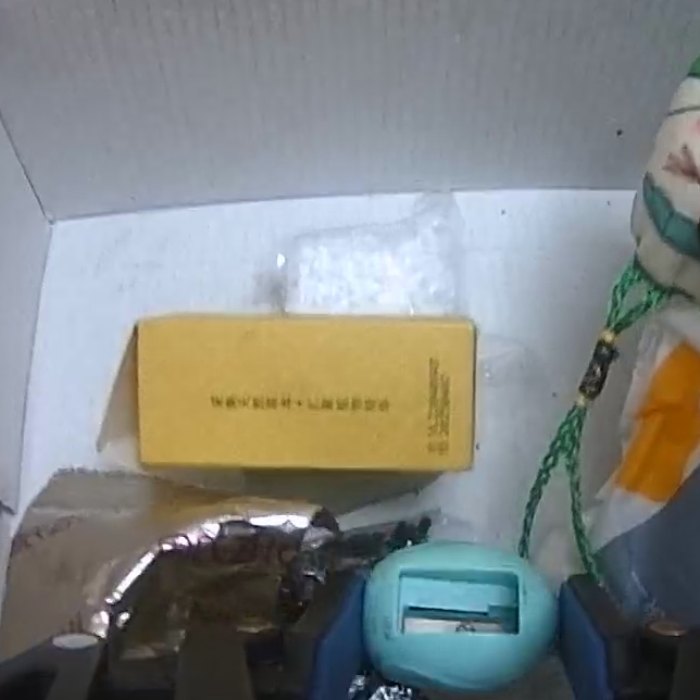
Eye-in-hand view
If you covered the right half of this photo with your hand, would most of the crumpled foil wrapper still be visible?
yes
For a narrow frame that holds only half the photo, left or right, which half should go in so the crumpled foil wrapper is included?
left
